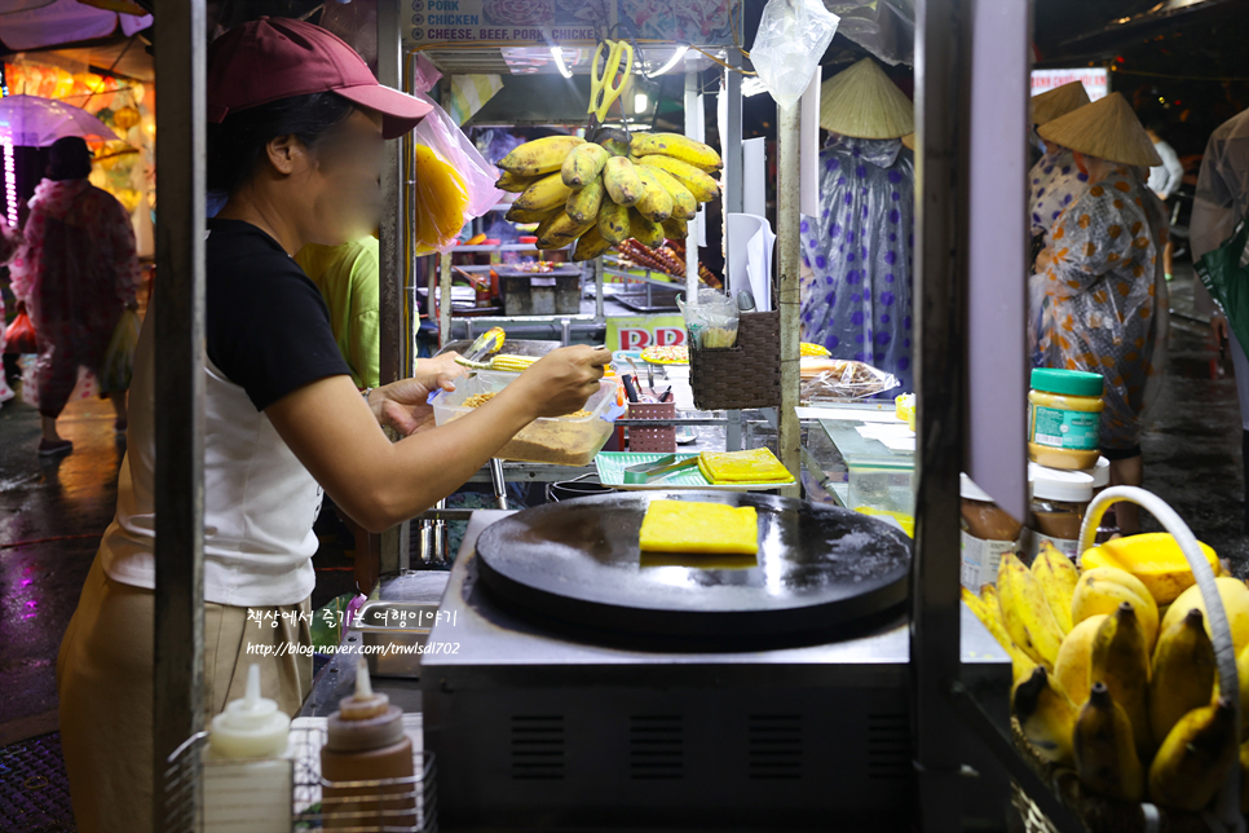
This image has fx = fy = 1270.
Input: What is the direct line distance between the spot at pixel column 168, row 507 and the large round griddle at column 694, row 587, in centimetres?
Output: 43 cm
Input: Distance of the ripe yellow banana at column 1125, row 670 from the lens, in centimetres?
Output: 102 cm
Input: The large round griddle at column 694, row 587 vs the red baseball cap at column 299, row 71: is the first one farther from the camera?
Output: nope
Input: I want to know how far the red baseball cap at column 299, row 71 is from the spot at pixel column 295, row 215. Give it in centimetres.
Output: 16 cm
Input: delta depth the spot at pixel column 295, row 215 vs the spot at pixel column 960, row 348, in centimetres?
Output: 41 cm
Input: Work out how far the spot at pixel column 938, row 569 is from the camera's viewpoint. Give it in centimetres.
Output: 98 cm
